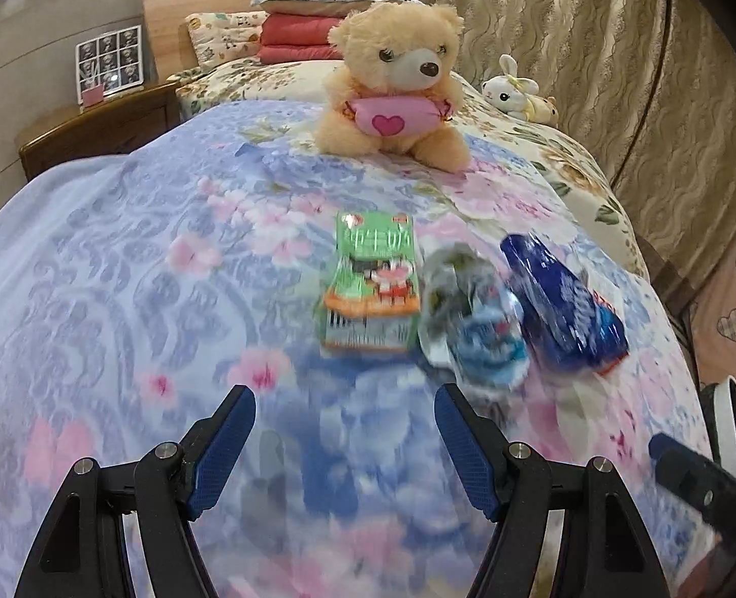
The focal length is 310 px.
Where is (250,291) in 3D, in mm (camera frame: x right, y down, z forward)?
(-68, -5, 175)

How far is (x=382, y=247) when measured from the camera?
17.5 cm

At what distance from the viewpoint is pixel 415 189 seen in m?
0.29

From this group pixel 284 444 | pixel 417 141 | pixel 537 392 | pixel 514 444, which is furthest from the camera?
pixel 417 141

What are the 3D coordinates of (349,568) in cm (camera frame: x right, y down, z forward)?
(-0.5, 10.7, 9.0)

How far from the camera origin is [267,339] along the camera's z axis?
0.16 meters

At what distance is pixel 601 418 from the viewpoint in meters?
0.16

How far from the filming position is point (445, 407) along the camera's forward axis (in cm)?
10.7

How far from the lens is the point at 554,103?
2.794ft

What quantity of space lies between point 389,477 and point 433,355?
0.06m

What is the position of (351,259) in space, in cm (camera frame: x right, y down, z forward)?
(-0.9, -2.1, 16.7)

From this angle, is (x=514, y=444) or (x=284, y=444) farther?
(x=284, y=444)

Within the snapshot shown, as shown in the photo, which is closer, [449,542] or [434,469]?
[449,542]

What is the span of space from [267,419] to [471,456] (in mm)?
91

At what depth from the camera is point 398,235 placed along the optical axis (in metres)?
0.18

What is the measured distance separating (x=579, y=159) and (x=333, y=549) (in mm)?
880

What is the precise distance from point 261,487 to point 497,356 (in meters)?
0.12

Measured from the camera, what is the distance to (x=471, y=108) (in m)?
0.64

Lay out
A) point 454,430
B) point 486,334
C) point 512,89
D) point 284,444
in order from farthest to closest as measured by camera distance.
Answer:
point 512,89
point 486,334
point 284,444
point 454,430

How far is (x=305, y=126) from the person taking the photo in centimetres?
37.6

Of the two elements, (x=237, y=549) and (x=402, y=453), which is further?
(x=402, y=453)

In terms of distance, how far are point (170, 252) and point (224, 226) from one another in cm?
4.5

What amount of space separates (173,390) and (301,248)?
123mm
